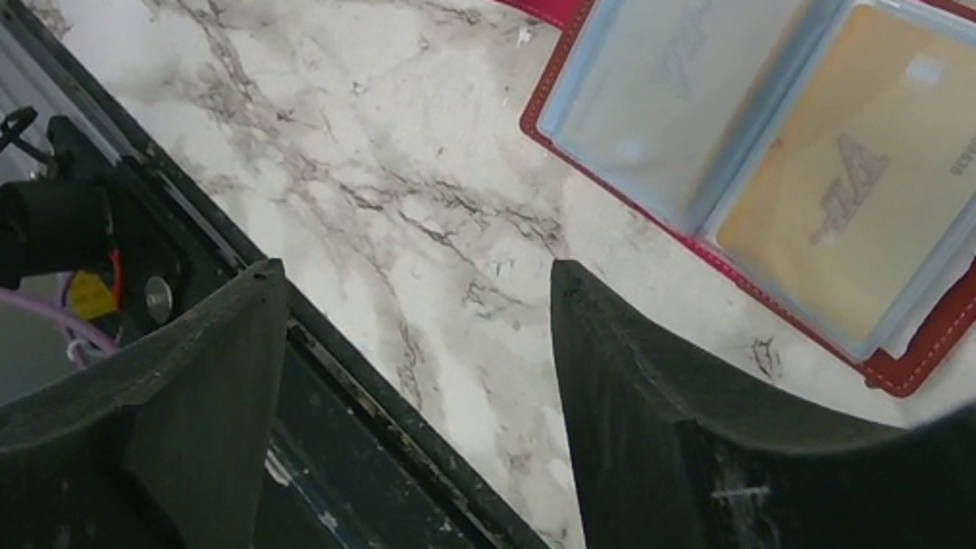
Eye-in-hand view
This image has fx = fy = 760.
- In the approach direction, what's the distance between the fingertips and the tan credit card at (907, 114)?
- About 66 mm.
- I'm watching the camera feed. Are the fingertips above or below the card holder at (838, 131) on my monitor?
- Below.
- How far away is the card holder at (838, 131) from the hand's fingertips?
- About 145 mm.
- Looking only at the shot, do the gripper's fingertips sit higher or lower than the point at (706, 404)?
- Higher.
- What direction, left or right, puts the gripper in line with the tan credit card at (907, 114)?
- Right.
